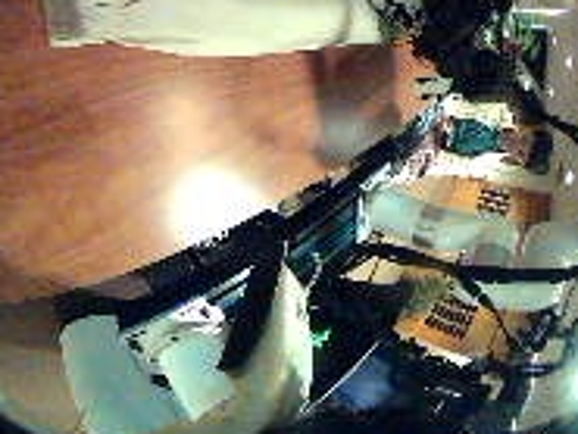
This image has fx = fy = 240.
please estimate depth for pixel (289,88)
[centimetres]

Close to 19.9 cm.

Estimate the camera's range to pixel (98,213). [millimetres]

Close to 144 mm.

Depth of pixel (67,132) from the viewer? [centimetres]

About 10.5 cm from the camera.

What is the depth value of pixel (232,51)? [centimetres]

It's roughly 13.0 cm from the lens.

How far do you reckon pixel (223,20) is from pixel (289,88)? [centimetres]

Estimated: 11.2 cm.

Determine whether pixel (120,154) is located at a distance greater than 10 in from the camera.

no

